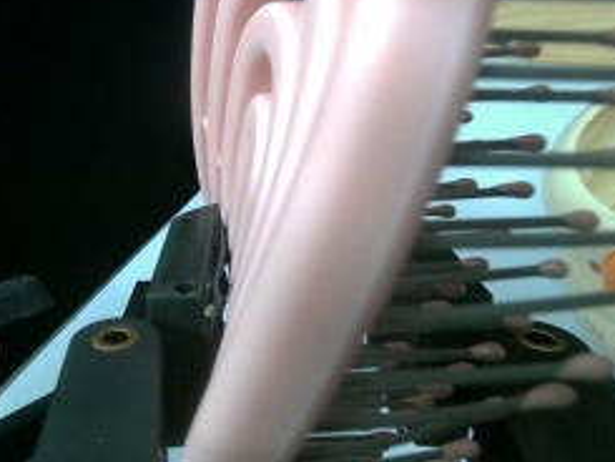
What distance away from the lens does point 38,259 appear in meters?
1.009

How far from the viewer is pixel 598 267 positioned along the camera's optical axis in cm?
20.4

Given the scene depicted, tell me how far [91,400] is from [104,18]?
101.8 cm

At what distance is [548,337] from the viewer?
0.252ft

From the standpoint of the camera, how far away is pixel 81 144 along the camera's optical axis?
979 millimetres

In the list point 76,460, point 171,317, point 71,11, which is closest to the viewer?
point 76,460

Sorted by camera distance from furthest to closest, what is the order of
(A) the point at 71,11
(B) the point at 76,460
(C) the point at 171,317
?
(A) the point at 71,11
(C) the point at 171,317
(B) the point at 76,460

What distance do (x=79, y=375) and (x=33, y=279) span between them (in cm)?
26.9

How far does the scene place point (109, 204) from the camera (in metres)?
1.058

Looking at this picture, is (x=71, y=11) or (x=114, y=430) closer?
(x=114, y=430)

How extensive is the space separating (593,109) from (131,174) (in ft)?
3.142

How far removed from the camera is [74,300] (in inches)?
43.26

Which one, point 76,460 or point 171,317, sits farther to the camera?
point 171,317

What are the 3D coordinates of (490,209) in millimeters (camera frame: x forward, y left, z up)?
(352, -111, 13)

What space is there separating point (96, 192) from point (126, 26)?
1.046 ft

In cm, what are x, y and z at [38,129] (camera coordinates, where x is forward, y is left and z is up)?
(92.0, 48.0, 18.2)

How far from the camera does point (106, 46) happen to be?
37.40 inches

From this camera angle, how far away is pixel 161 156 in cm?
109.3

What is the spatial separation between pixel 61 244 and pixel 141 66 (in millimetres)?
382

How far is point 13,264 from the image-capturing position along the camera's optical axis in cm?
98.0

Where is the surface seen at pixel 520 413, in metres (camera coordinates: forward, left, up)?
(0.064, -0.023, -0.020)

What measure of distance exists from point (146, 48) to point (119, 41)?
56mm
